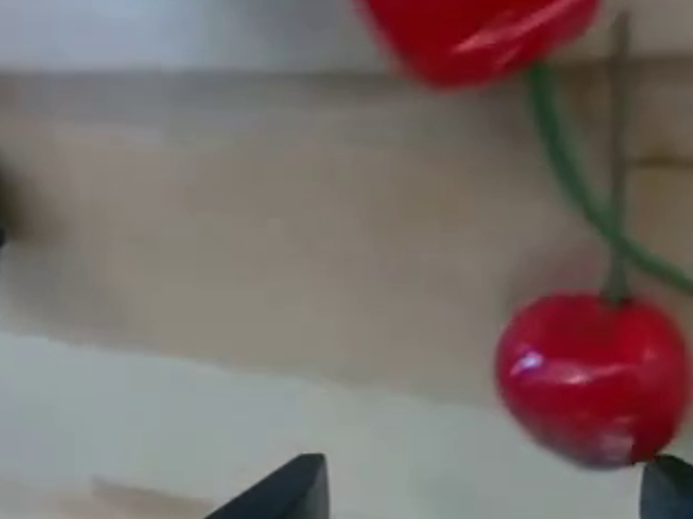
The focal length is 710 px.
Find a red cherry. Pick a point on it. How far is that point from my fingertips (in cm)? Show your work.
Where the fingertips would meet: pixel (506, 487), depth ≈ 10.9 cm
Red cherry: pixel (593, 365), depth ≈ 8.4 cm
Forward = object depth - fingertip depth = 8.4 - 10.9 = -2.5 cm
Right of the fingertips ≈ 0.8 cm
Down from the fingertips ≈ -1.9 cm
Straight-line distance = √(forward² + right² + down²) = √((-2.5)² + 0.8² + (-1.9)²) = 3.2 cm
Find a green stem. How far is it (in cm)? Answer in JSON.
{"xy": [646, 260], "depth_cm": 9.0}
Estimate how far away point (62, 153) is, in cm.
10.2
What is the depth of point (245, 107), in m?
0.090
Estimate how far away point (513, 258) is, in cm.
9.5
